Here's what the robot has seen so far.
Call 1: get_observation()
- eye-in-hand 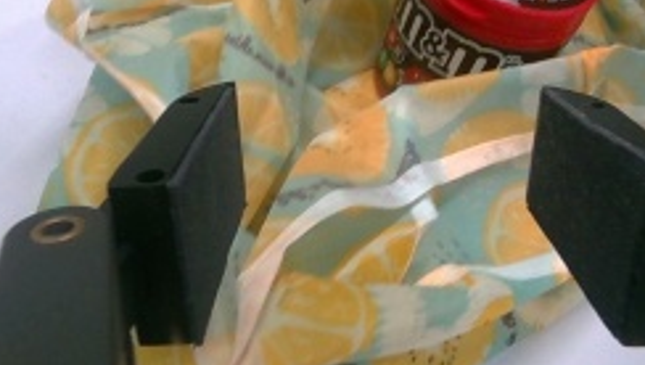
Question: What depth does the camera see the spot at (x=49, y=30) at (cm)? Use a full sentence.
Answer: From where the picture was taken, the spot at (x=49, y=30) is about 23.1 cm away.

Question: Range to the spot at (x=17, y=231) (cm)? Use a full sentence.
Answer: The camera sees the spot at (x=17, y=231) at a depth of 7.4 cm.

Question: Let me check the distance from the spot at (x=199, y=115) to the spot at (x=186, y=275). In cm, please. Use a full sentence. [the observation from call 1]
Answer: The spot at (x=186, y=275) lies at a distance from the spot at (x=199, y=115) of about 2.9 cm.

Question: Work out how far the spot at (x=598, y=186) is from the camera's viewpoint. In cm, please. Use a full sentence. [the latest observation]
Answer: The distance from the camera to the spot at (x=598, y=186) comes out to 8.9 cm.

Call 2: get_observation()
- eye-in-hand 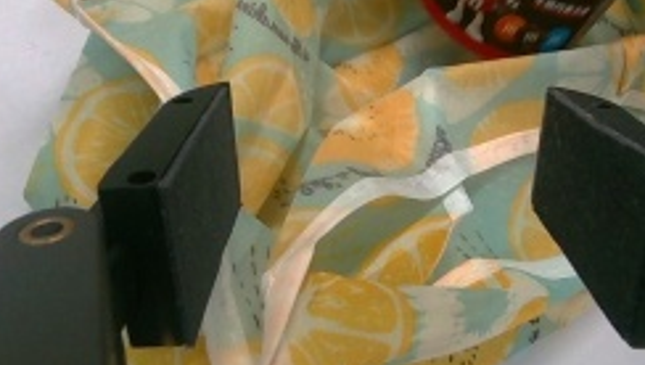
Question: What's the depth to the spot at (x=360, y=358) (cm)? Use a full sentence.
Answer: The estimated depth of the spot at (x=360, y=358) from the camera is 10.3 cm.

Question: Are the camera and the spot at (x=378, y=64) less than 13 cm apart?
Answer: no

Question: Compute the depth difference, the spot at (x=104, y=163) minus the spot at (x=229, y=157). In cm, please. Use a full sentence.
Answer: The range offset of the spot at (x=104, y=163) beyond the spot at (x=229, y=157) is 5.7 cm.

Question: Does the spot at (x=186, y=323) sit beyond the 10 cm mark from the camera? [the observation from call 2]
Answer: no

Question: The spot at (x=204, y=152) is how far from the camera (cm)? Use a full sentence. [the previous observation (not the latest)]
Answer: The spot at (x=204, y=152) appears at a camera distance of 9.0 cm.

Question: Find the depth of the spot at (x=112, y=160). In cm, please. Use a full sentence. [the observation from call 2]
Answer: In camera coordinates, the spot at (x=112, y=160) has a depth of 16.2 cm.

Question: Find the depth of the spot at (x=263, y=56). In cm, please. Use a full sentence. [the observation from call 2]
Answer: Along the camera's viewing axis, the spot at (x=263, y=56) is 15.2 cm out.

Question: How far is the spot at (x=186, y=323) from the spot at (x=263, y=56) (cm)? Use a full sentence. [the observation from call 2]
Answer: Measured in 3D, the distance from the spot at (x=186, y=323) to the spot at (x=263, y=56) is 8.9 cm.

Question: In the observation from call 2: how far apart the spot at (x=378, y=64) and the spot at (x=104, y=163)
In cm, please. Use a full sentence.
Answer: The distance of the spot at (x=378, y=64) from the spot at (x=104, y=163) is about 10.7 cm.

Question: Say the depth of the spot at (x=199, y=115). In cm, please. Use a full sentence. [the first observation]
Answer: In camera coordinates, the spot at (x=199, y=115) has a depth of 9.6 cm.

